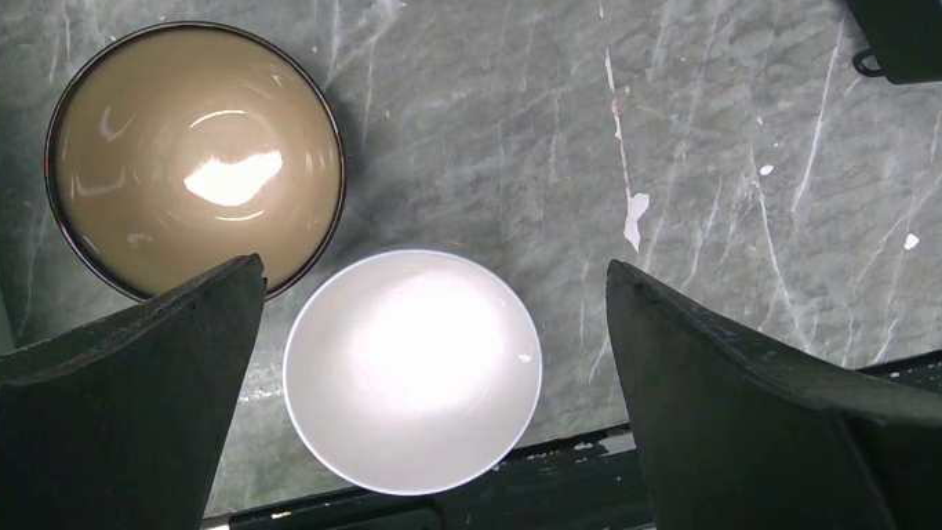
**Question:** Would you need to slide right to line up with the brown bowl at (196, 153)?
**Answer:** no

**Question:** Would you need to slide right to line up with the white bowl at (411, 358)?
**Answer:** no

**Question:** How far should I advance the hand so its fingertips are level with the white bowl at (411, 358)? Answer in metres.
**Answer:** 0.057 m

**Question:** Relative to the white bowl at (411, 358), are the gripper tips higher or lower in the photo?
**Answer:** higher

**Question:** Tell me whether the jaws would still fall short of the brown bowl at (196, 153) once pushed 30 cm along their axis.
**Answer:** no

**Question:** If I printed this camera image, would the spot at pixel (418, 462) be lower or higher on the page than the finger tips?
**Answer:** lower

